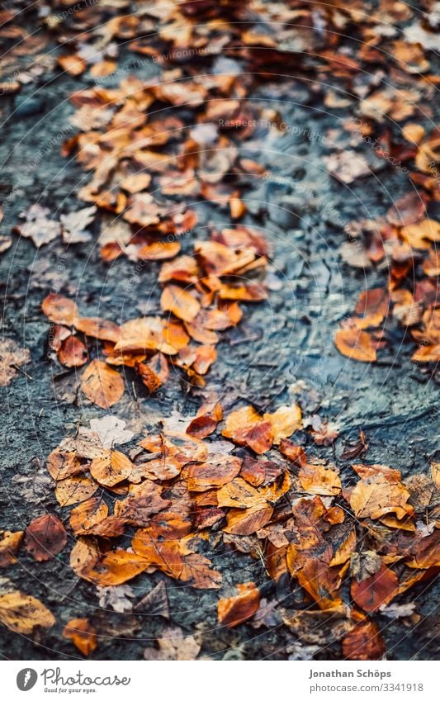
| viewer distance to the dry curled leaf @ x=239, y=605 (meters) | 0.839 |
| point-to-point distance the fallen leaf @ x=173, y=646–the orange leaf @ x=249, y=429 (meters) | 0.279 |
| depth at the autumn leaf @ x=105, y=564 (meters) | 0.857 |
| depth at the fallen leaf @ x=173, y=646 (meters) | 0.824 |
